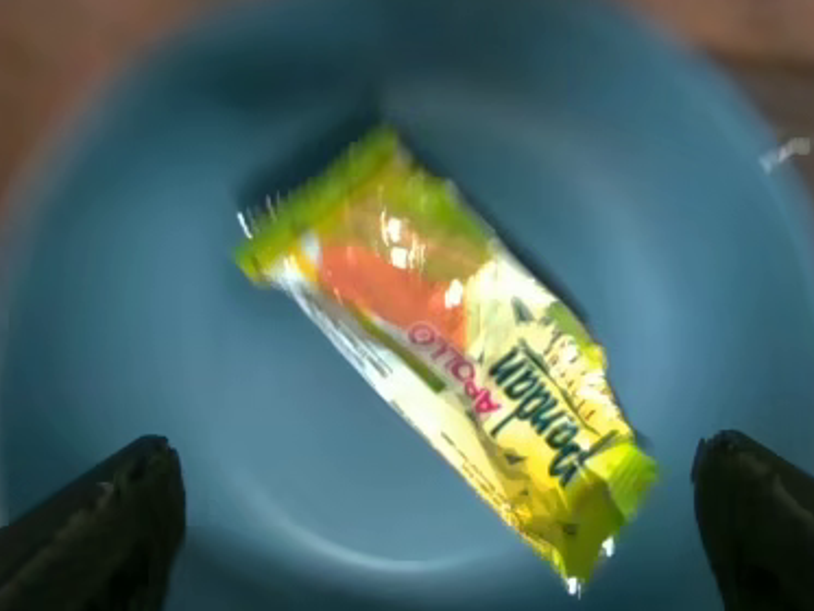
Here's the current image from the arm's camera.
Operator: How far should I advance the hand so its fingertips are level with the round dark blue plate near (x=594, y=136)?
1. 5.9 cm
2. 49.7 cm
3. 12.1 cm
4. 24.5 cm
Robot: 3.
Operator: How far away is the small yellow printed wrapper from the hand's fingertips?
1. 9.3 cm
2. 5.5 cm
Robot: 1.
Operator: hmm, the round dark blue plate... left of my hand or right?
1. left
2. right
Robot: 2.
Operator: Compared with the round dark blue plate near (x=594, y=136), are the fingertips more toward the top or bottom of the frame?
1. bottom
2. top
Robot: 1.
